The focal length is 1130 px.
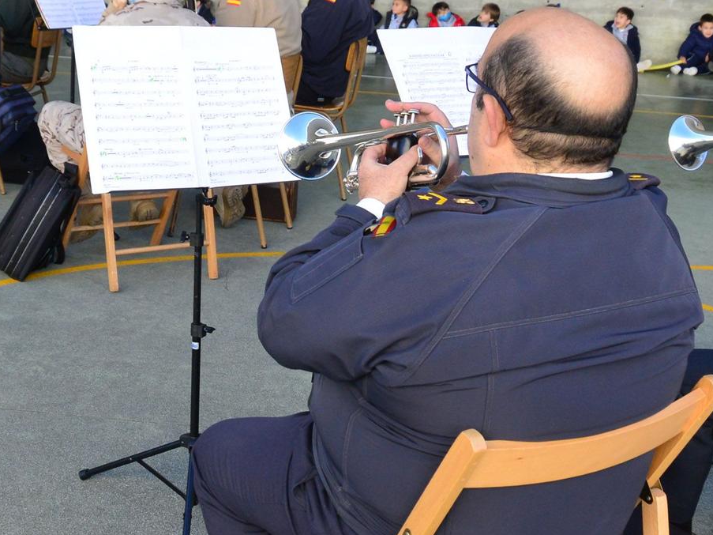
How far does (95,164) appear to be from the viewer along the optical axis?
3.27 meters

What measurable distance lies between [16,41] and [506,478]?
5.67 meters

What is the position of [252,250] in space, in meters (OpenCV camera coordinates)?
(-0.52, -0.09, 5.55)

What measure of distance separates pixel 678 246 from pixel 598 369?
0.34 m

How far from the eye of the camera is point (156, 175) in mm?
3262

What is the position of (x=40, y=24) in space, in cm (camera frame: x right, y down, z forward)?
(-186, -143, 648)

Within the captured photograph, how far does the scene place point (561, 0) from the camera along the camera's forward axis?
12.8m

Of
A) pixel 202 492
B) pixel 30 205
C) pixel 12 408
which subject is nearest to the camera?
pixel 202 492

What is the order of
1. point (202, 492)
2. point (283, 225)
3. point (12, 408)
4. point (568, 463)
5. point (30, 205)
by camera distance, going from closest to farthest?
point (568, 463) < point (202, 492) < point (12, 408) < point (30, 205) < point (283, 225)

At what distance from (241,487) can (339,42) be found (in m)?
4.51

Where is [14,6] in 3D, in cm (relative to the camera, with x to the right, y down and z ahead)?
(-203, -155, 651)

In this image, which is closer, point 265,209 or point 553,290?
point 553,290

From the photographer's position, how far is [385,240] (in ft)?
6.17

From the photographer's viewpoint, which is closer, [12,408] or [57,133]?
[12,408]

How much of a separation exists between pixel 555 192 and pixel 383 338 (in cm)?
39

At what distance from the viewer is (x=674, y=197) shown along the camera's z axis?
7087 mm

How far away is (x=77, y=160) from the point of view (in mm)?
4984

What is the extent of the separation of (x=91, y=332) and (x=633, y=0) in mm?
9953

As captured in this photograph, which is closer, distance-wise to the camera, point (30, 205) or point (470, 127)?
point (470, 127)

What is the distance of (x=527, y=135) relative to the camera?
1.94m

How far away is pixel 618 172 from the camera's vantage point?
2064mm

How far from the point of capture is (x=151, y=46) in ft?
10.9

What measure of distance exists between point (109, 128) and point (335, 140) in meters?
1.05
